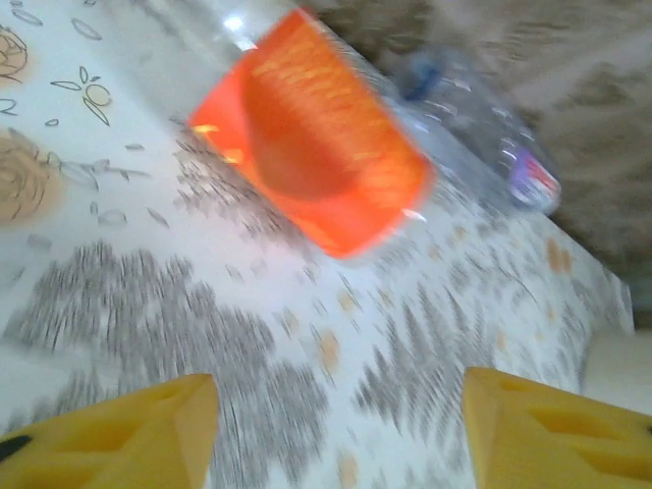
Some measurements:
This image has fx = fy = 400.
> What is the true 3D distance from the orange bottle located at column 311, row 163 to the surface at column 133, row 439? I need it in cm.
Approx. 9.6 cm
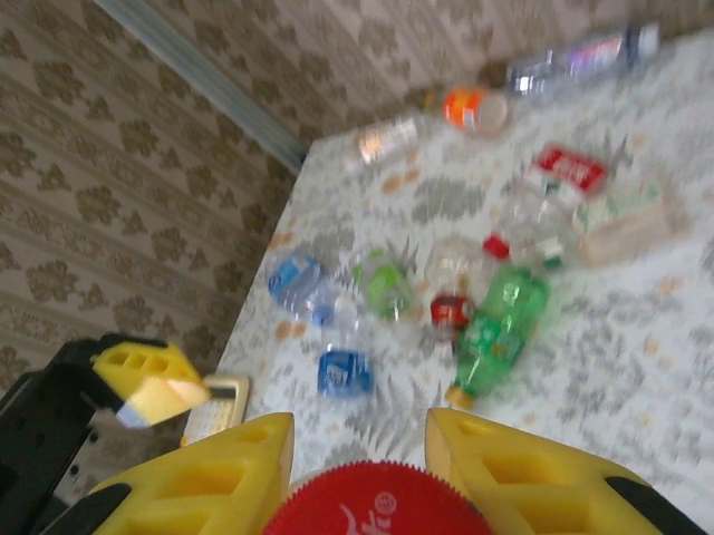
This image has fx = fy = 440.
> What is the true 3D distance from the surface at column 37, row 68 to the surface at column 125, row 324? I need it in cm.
Approx. 42.0 cm
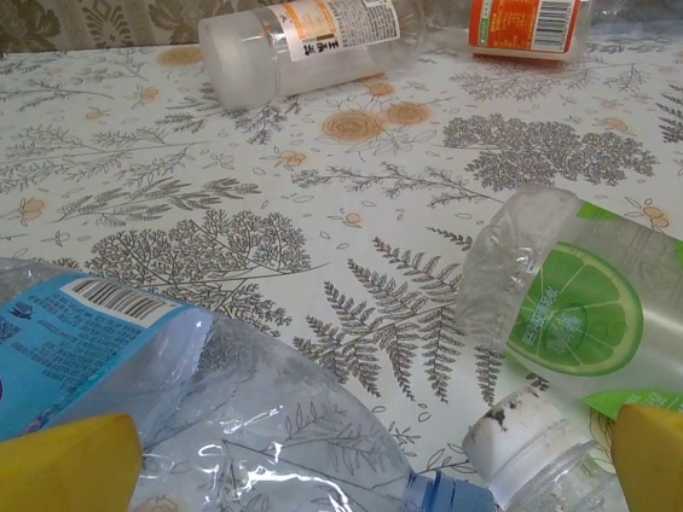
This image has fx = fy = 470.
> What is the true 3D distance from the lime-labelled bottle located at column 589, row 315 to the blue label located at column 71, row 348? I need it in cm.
Approx. 15.7 cm
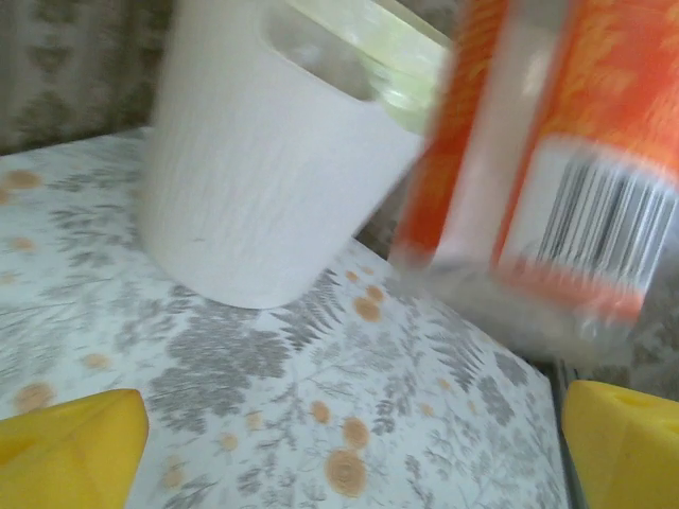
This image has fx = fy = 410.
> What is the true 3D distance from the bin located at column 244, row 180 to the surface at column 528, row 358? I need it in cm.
Approx. 60.7 cm
